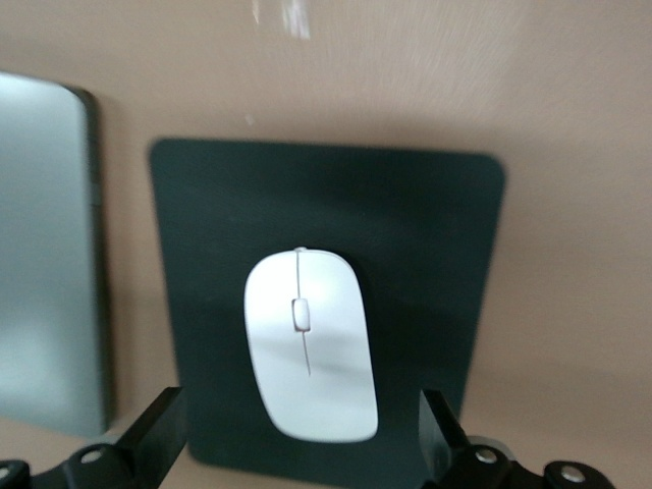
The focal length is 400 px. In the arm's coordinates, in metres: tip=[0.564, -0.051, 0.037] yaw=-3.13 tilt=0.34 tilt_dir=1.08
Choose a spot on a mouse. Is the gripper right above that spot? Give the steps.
Mouse: pixel (304, 308)
Where the gripper would land: (319, 349)
Gap right in the image ≈ -0.007 m
Gap up in the image ≈ 0.021 m
Image right, in the arm's axes = (cos(yaw), sin(yaw)) = (cos(-3.13), sin(-3.13)) = (-1.000, -0.012)
Image up, in the arm's axes = (-sin(yaw), cos(yaw)) = (0.012, -1.000)
Move = gap right × image right + gap up × image up = -0.007 × (-1.000, -0.012) + 0.021 × (0.012, -1.000) = (0.007, -0.021) m
New position = tip + move = (0.564, -0.051) + (0.007, -0.021) = (0.571, -0.072) m
Distance to move = √(0.007² + (-0.021)²) = 0.022 m
Lined up (within 0.02 m)? 0.022 ≥ 0.02, so no
